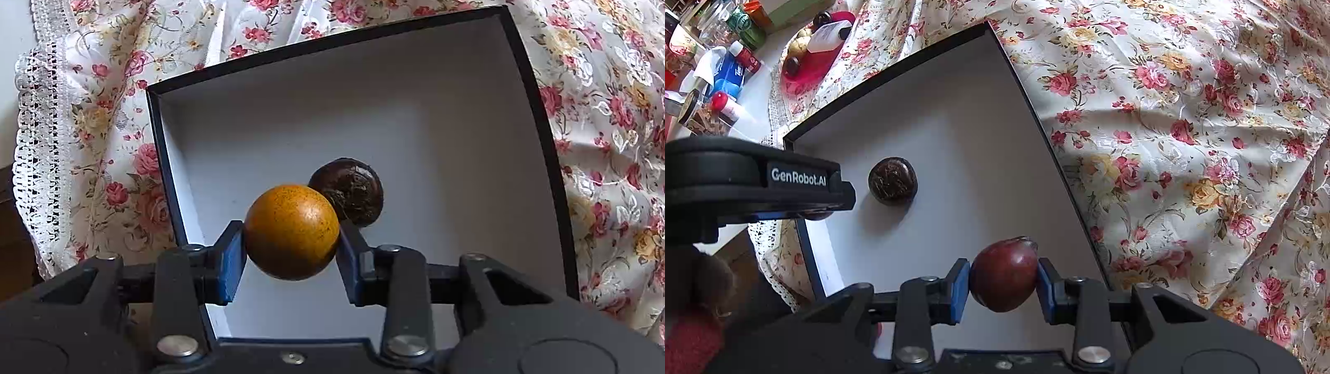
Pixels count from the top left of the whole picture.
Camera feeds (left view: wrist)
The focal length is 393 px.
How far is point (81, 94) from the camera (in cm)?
30.5
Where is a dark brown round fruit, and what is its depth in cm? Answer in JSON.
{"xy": [349, 188], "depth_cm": 20.8}
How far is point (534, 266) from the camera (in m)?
0.20
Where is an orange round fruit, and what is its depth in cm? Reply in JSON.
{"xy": [291, 238], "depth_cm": 12.8}
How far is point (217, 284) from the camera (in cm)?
9.6
